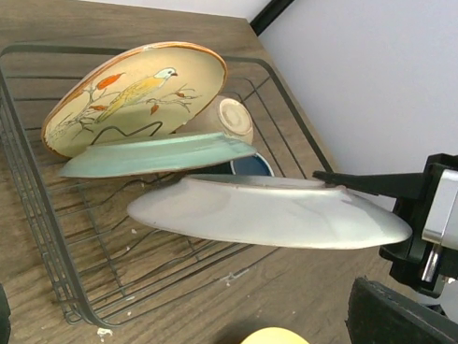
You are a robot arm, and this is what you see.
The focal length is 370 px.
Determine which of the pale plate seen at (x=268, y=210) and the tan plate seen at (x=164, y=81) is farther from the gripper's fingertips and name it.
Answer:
tan plate
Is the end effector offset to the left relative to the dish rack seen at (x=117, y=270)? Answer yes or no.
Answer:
no
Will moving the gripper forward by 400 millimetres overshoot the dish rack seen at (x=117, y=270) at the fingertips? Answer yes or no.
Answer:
yes
